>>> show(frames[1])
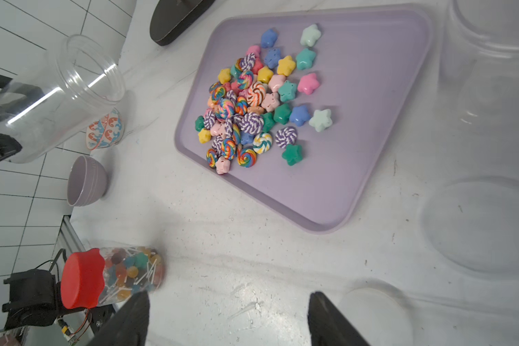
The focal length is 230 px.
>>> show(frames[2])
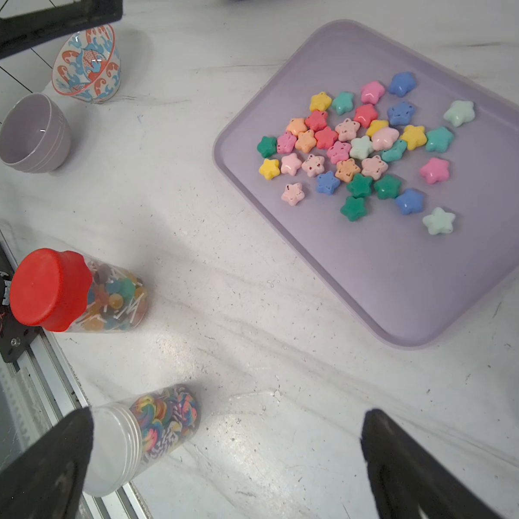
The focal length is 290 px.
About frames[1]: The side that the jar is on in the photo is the left.
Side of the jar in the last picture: left.
